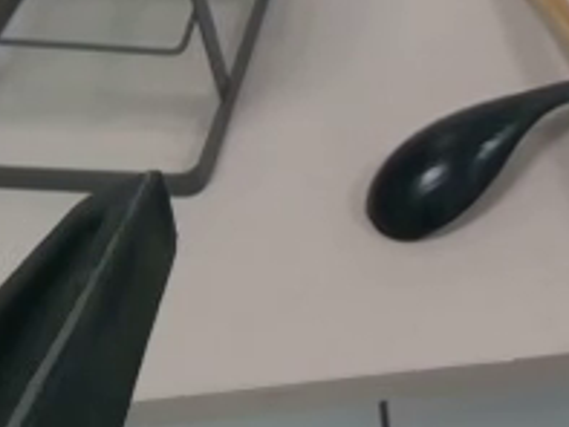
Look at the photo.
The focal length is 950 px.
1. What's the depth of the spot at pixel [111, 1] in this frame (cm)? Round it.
46 cm.
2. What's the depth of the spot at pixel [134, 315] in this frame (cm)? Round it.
12 cm.
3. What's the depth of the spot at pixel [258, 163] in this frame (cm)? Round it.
38 cm.
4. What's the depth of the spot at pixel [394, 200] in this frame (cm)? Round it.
34 cm.
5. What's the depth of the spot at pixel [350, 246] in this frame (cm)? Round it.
35 cm.
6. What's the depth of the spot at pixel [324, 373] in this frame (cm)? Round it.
31 cm.
